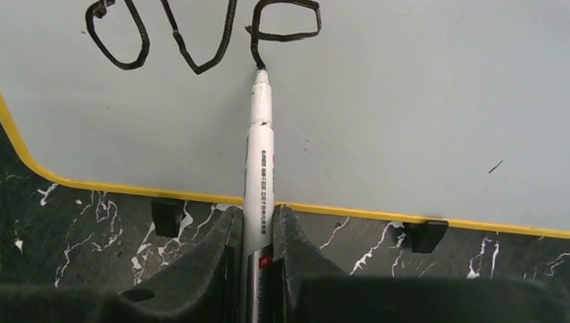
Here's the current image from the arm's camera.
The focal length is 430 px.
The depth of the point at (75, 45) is 17 centimetres.
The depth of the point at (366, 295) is 3 centimetres.
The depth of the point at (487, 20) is 16 centimetres.
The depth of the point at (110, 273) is 26 centimetres.
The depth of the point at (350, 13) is 16 centimetres.
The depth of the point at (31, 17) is 16 centimetres.
